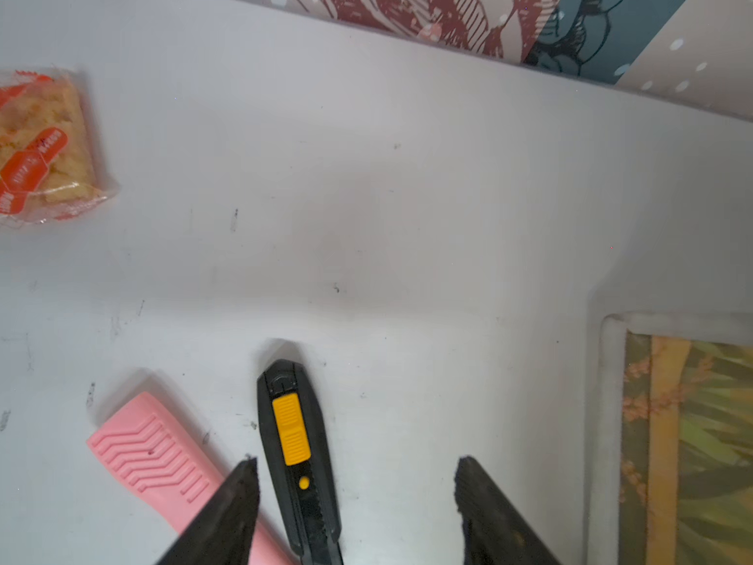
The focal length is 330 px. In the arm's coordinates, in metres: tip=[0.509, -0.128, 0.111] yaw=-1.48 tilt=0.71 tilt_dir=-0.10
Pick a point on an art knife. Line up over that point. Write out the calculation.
Art knife: at (300, 467)
Where the gripper would land: (327, 425)
Gap right in the picture ~ -0.014 m
Gap up in the picture ~ -0.019 m
Picture right, in the arm's axes = (cos(yaw), sin(yaw)) = (cos(-1.48), sin(-1.48)) = (0.091, -0.996)
Picture up, in the arm's axes = (-sin(yaw), cos(yaw)) = (0.996, 0.091)
Move = gap right * picture right + gap up * picture up = -0.014 * (0.091, -0.996) + (-0.019) * (0.996, 0.091) = (-0.020, 0.012) m
New position = tip + move = (0.509, -0.128) + (-0.020, 0.012) = (0.489, -0.116) m
Length of the move = sqrt((-0.020)**2 + 0.012**2) = 0.023 m
Lined up to begin with (within 0.02 m)? 0.023 >= 0.02, so no
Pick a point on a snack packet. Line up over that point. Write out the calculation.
Snack packet: at (33, 147)
Where the gripper would land: (327, 425)
Gap right in the picture ~ -0.157 m
Gap up in the picture ~ 0.135 m
Picture right, in the arm's axes = (cos(yaw), sin(yaw)) = (cos(-1.48), sin(-1.48)) = (0.091, -0.996)
Picture up, in the arm's axes = (-sin(yaw), cos(yaw)) = (0.996, 0.091)
Move = gap right * picture right + gap up * picture up = -0.157 * (0.091, -0.996) + 0.135 * (0.996, 0.091) = (0.120, 0.169) m
New position = tip + move = (0.509, -0.128) + (0.120, 0.169) = (0.629, 0.041) m
Length of the move = sqrt(0.120**2 + 0.169**2) = 0.207 m
Lined up to begin with (within 0.02 m)? 0.207 >= 0.02, so no
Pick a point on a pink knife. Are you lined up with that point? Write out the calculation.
Pink knife: at (155, 458)
Where the gripper would land: (327, 425)
Gap right in the picture ~ -0.083 m
Gap up in the picture ~ -0.011 m
Picture right, in the arm's axes = (cos(yaw), sin(yaw)) = (cos(-1.48), sin(-1.48)) = (0.091, -0.996)
Picture up, in the arm's axes = (-sin(yaw), cos(yaw)) = (0.996, 0.091)
Move = gap right * picture right + gap up * picture up = -0.083 * (0.091, -0.996) + (-0.011) * (0.996, 0.091) = (-0.019, 0.082) m
New position = tip + move = (0.509, -0.128) + (-0.019, 0.082) = (0.490, -0.046) m
Length of the move = sqrt((-0.019)**2 + 0.082**2) = 0.084 m
Lined up (within 0.02 m)? 0.084 >= 0.02, so no
